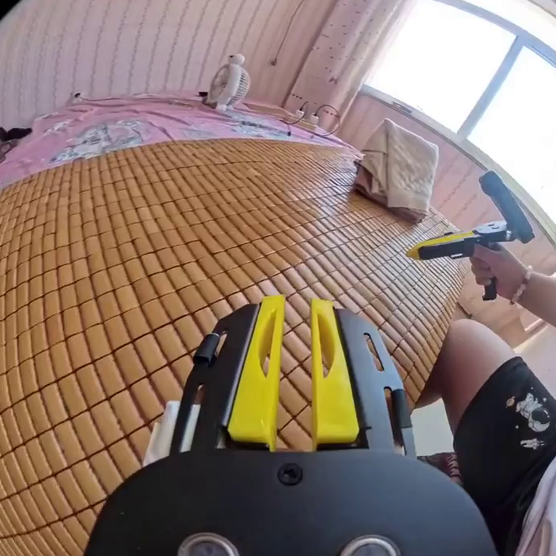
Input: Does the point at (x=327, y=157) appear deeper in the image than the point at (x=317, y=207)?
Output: yes
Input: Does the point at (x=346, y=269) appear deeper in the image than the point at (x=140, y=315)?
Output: yes
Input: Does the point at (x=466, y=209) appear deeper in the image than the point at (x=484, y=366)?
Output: yes
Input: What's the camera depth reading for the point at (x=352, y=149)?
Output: about 1041 millimeters
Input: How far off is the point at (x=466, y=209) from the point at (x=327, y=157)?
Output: about 1038 millimeters
